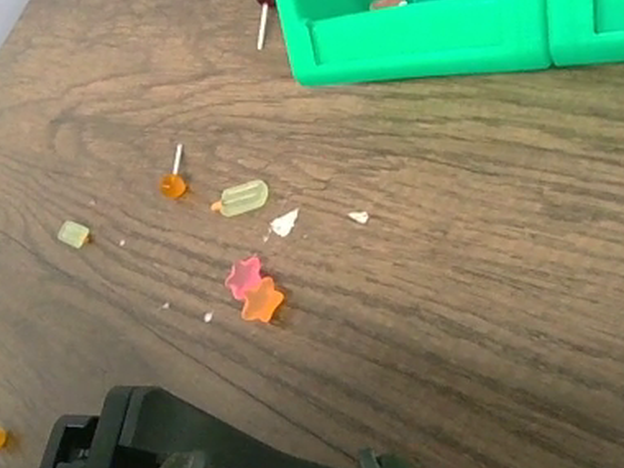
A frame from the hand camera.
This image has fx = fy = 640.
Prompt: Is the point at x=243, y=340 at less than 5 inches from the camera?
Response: No

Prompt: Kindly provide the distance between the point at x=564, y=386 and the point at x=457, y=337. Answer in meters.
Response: They're about 0.041 meters apart.

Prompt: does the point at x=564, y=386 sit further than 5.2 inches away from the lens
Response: Yes

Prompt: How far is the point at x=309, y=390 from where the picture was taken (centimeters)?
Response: Depth: 26.3 centimeters.

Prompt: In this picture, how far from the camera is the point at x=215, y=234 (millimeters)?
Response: Close to 339 millimeters.

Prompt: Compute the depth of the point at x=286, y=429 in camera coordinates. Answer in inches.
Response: The depth is 10.3 inches.

